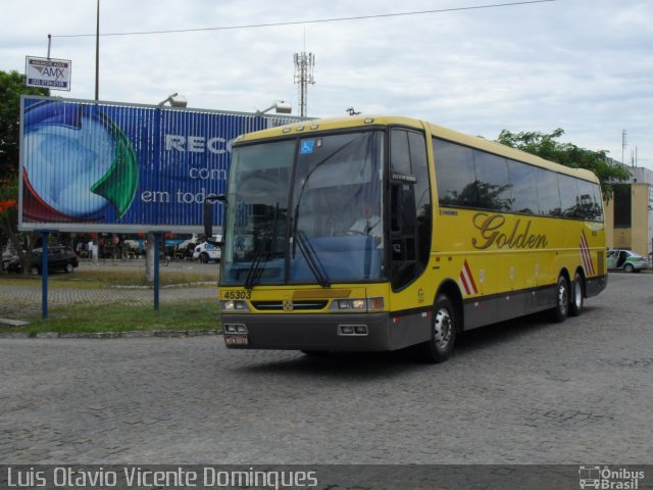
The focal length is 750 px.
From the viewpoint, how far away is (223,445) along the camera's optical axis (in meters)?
5.99

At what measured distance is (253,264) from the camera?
9.33 meters

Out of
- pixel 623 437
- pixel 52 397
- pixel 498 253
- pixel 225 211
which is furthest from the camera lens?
pixel 498 253

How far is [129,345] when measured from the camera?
13.1 meters

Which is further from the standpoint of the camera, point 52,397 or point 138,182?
point 138,182

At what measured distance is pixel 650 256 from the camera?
5594 cm

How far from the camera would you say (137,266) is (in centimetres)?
4900

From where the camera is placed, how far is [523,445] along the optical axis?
5.96 m

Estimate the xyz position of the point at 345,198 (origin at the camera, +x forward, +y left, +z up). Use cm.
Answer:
(894, -23, 55)

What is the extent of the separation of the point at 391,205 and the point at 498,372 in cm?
259

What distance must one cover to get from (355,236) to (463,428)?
297 centimetres

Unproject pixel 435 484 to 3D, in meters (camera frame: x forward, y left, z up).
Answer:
(5.01, -0.73, -1.60)

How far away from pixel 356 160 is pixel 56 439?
4.64 metres

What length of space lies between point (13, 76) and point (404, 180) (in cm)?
2816

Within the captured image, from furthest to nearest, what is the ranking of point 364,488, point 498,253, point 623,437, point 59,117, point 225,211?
point 59,117 > point 498,253 > point 225,211 > point 623,437 > point 364,488

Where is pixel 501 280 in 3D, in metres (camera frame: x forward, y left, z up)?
(12.41, -2.90, -0.58)

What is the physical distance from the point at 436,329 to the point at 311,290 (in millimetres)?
2113

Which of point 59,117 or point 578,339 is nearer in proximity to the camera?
point 578,339

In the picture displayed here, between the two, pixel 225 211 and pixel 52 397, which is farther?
pixel 225 211

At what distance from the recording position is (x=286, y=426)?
21.6 feet

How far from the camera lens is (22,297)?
22.8 meters

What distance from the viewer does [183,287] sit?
27500 millimetres

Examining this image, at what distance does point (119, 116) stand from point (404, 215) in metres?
10.5
